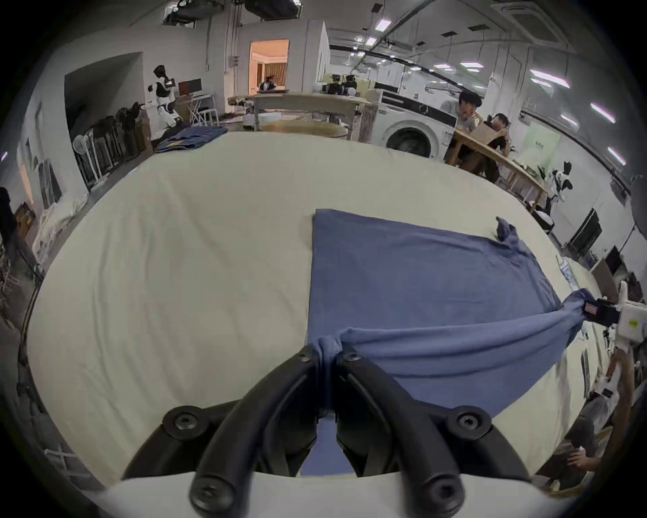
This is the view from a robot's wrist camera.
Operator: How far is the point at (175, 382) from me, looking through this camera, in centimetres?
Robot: 13.1 cm.
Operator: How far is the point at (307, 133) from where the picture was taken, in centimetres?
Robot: 121.6 cm.
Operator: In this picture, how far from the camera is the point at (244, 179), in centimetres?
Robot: 38.3 cm.
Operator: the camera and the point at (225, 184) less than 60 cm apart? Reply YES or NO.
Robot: YES.
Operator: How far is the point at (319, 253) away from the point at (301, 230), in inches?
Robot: 2.2 in.
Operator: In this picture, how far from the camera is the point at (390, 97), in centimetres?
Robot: 86.7 cm.
